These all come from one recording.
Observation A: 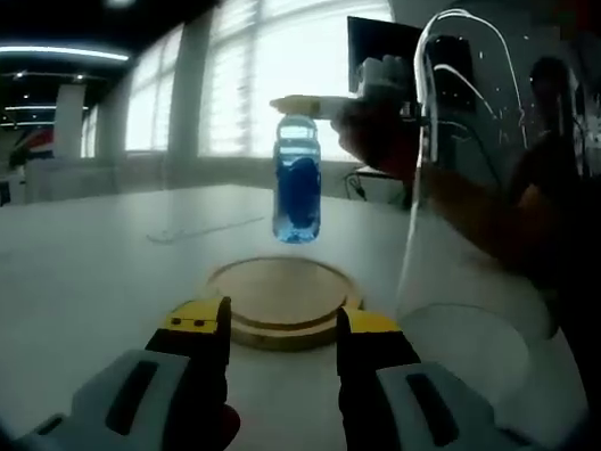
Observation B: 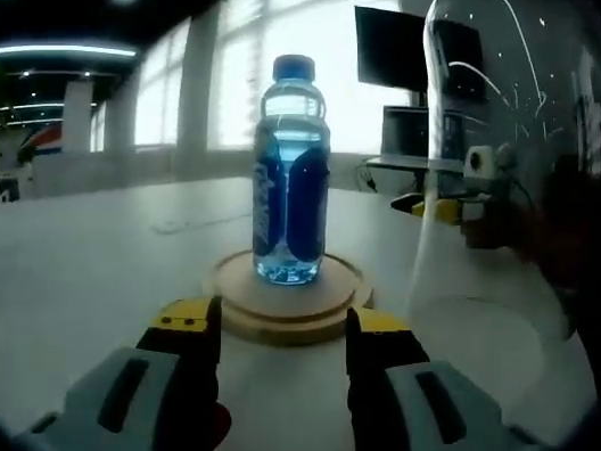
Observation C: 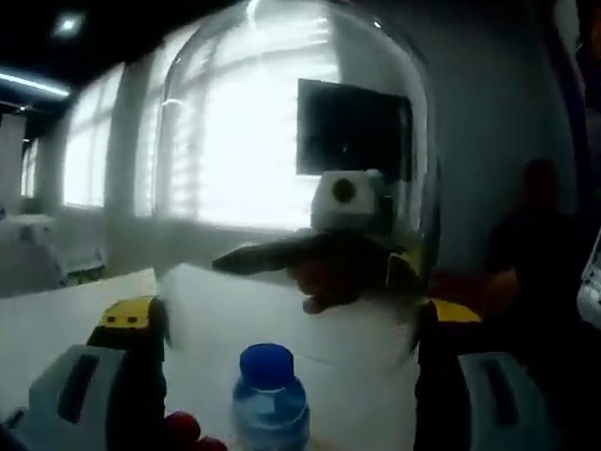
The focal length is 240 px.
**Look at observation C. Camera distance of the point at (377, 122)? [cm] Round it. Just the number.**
90

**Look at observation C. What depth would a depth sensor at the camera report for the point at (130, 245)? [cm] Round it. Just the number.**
178

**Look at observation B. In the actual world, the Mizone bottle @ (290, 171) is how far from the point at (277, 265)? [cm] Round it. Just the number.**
8

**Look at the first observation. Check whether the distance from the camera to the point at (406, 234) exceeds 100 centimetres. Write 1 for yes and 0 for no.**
0

